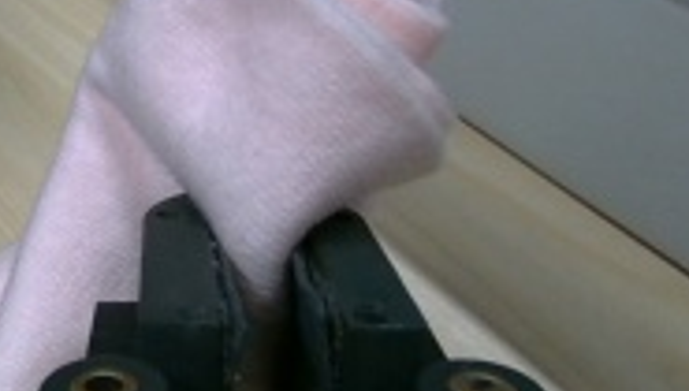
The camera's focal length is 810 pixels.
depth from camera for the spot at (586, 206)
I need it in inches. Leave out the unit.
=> 8.5
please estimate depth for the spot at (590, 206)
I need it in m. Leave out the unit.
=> 0.215
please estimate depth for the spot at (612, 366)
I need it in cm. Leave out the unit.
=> 19.2
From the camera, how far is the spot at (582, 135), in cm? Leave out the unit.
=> 19.6
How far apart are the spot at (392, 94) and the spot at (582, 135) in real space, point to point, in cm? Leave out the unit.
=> 12.0
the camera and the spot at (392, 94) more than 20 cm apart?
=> nope
